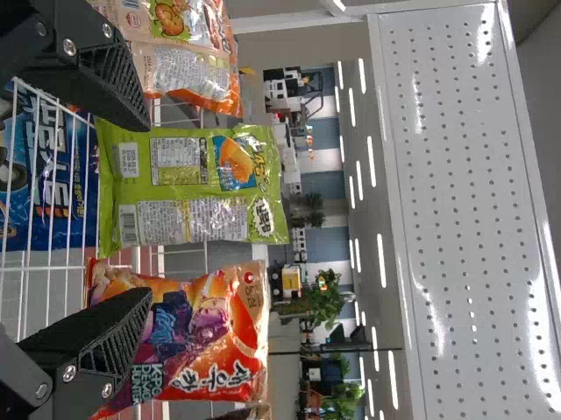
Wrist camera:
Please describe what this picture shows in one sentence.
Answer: The picture shows a sideways view of black gripper fingers near several colourful food packages on white wire racking, with a perforated white panel and a large room with lights and plants beyond.
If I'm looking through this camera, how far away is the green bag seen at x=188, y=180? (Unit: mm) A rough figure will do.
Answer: 405
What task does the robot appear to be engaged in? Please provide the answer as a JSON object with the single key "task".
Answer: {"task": "handling packaged food bags at a wire shelf or rack"}
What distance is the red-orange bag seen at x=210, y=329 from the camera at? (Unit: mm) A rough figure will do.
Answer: 367
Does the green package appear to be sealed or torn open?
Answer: It appears sealed.
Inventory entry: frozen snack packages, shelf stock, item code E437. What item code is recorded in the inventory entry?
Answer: The recorded item code is E437.
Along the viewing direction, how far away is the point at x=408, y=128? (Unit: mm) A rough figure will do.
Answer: 450
